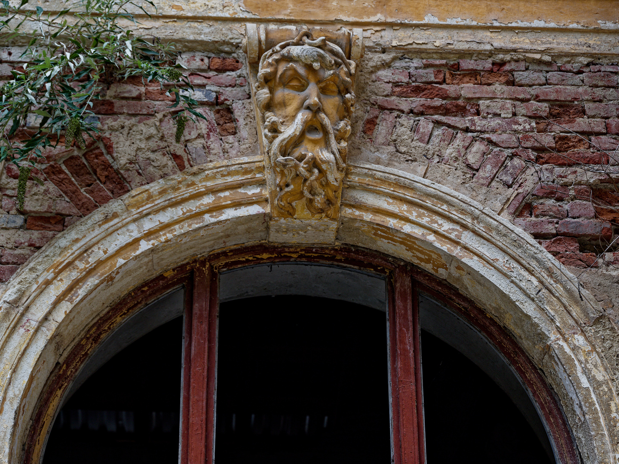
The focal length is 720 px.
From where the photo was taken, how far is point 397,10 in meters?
3.37

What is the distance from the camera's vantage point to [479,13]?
3386 millimetres

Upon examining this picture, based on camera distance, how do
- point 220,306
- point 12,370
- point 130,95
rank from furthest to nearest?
point 220,306 > point 130,95 > point 12,370

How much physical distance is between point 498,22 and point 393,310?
4.76 ft

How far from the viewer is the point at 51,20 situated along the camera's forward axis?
10.4 feet

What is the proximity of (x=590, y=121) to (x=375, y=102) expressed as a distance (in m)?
0.97

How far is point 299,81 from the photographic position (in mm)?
2980

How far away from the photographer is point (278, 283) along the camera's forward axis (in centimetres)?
350

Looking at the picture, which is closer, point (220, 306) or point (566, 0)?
point (566, 0)

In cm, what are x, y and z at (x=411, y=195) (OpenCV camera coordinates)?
(43, -15, 301)

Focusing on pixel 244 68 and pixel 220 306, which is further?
pixel 220 306

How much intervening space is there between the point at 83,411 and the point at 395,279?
264 centimetres

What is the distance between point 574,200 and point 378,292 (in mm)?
971

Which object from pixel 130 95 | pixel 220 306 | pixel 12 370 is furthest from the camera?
pixel 220 306

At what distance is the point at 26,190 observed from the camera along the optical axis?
291cm

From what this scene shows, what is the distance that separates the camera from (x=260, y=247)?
3.24 meters

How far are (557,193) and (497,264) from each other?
0.46m

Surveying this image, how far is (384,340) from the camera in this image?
4653 millimetres

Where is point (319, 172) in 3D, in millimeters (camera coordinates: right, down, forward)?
(41, -240, 2894)

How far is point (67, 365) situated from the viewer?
2.91 metres

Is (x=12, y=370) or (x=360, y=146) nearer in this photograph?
(x=12, y=370)

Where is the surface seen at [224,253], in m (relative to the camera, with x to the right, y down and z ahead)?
(-0.38, 0.10, 3.21)

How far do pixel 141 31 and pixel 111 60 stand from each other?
1.15 ft
